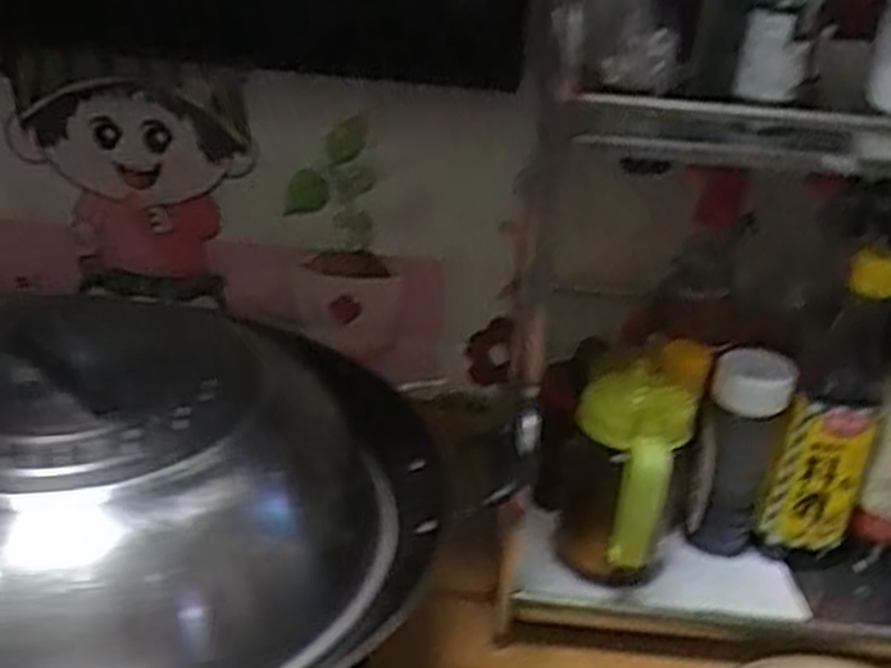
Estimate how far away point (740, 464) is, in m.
0.702
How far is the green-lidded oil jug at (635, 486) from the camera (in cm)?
69.2
